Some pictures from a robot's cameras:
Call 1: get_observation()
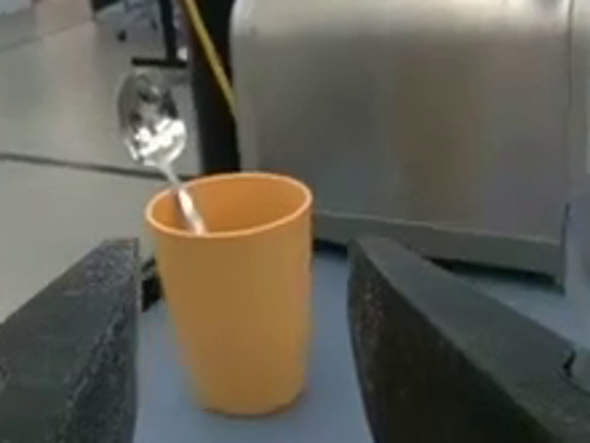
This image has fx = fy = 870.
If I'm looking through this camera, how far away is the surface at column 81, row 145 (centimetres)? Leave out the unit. 407.5
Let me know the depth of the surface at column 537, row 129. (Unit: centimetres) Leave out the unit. 50.8
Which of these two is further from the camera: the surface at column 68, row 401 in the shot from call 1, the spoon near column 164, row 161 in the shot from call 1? spoon near column 164, row 161 in the shot from call 1
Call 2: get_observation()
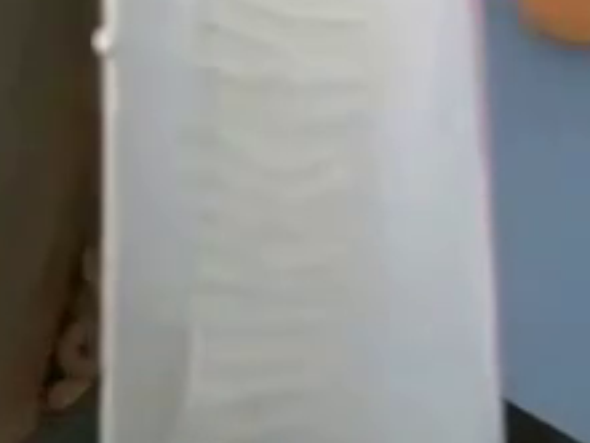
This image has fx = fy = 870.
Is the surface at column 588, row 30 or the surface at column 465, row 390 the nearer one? surface at column 465, row 390
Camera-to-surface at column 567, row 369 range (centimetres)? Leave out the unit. 37.4
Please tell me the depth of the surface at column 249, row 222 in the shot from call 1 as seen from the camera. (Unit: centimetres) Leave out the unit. 45.6
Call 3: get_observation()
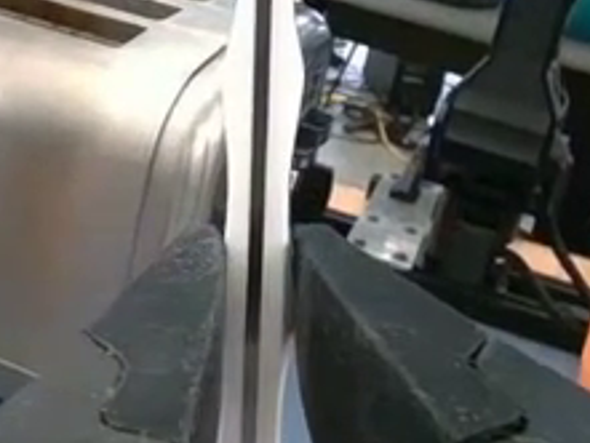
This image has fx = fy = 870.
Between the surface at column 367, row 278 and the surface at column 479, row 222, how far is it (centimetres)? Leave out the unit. 56.0
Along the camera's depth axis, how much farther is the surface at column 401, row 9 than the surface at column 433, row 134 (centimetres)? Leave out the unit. 35.4
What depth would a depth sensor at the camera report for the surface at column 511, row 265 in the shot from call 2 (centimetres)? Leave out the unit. 39.1
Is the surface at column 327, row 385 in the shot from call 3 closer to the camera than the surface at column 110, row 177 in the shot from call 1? Yes
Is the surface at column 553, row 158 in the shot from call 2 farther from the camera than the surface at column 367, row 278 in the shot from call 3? Yes
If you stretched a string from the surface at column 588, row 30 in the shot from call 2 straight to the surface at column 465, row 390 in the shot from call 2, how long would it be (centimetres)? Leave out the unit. 39.6
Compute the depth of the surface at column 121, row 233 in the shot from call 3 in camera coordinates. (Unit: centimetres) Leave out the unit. 37.7
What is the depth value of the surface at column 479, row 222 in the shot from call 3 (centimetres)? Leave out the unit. 63.8
